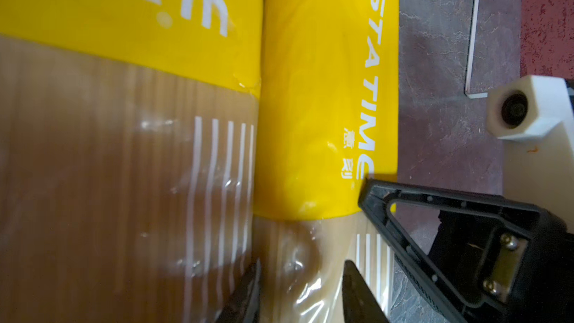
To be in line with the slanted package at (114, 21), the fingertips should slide 5 centimeters left.
